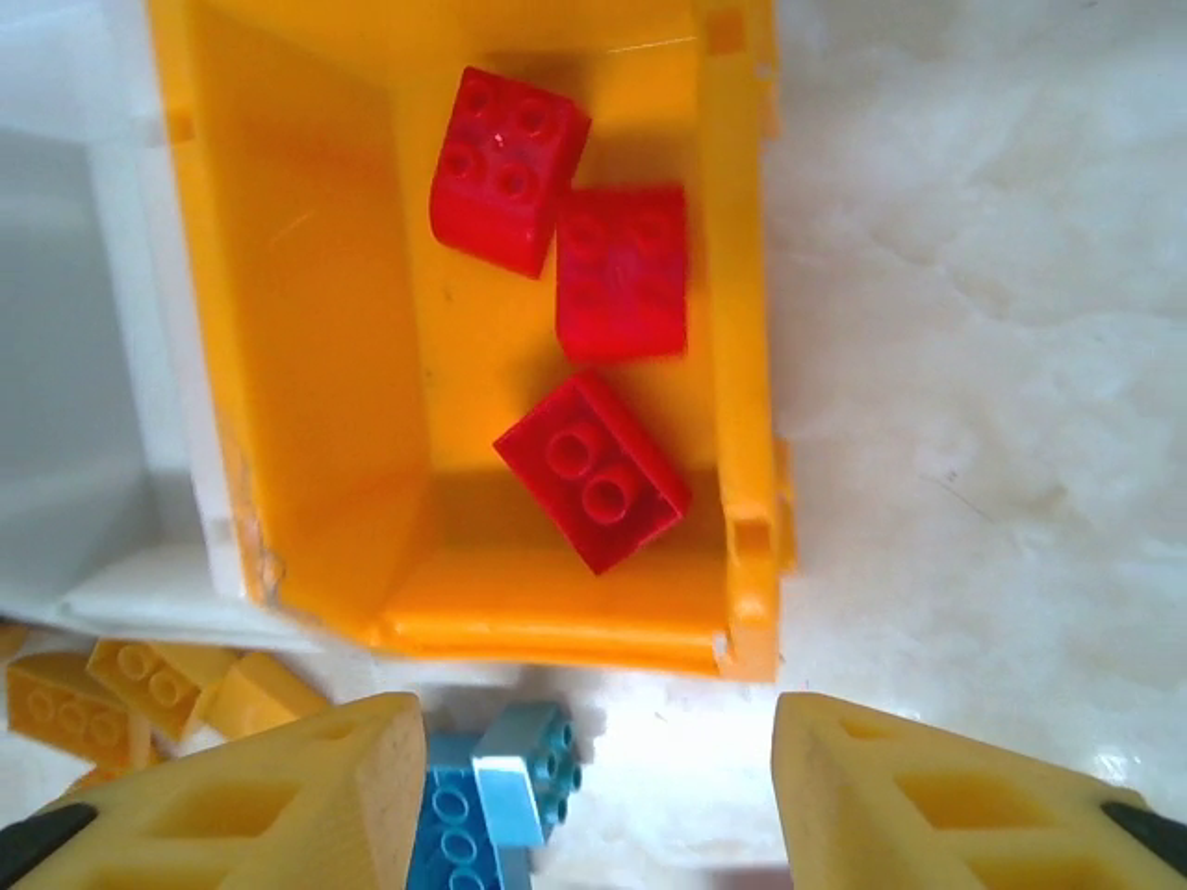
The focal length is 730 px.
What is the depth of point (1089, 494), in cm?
19.0
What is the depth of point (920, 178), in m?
0.185
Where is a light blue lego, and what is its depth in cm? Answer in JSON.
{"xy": [525, 759], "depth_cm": 21.9}
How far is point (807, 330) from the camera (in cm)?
20.1
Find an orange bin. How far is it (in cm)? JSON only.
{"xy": [373, 353], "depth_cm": 20.8}
